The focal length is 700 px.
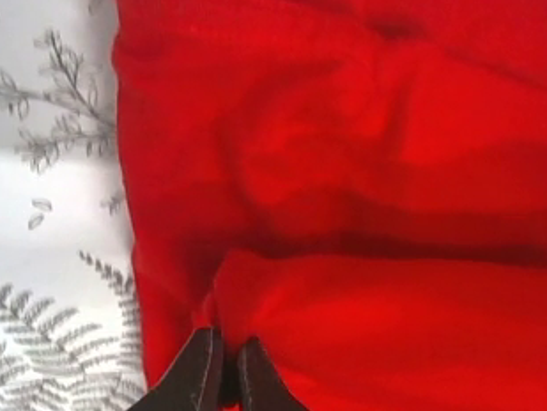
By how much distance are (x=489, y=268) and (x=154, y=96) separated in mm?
97

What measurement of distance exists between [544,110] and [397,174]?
0.138 ft

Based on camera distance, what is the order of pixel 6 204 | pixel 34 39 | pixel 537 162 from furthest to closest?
pixel 537 162 > pixel 6 204 > pixel 34 39

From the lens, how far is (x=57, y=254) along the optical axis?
0.185 m

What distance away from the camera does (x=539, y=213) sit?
0.674ft

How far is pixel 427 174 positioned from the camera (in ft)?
0.628

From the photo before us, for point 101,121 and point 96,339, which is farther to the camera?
point 96,339

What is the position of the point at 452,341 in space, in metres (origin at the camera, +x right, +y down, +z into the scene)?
(0.044, 0.033, 0.171)

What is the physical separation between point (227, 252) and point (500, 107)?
8.0cm

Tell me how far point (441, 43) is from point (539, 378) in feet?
0.284

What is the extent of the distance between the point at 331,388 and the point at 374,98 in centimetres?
7.3

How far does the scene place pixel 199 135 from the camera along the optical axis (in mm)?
166

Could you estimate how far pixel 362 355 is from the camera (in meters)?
0.168

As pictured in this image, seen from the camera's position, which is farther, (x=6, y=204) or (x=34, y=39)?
(x=6, y=204)

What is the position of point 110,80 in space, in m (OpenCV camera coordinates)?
(-0.038, -0.029, 0.161)

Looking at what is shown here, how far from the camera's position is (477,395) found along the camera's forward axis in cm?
17.5

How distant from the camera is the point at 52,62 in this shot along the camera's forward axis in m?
0.155

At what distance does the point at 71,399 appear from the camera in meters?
0.219

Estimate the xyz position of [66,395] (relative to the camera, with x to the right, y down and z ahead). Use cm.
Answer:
(-6.7, 6.2, 21.8)

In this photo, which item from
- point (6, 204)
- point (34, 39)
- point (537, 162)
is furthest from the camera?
point (537, 162)

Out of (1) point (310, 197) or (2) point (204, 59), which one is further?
(1) point (310, 197)

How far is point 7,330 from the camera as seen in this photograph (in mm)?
196

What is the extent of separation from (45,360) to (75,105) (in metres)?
0.087
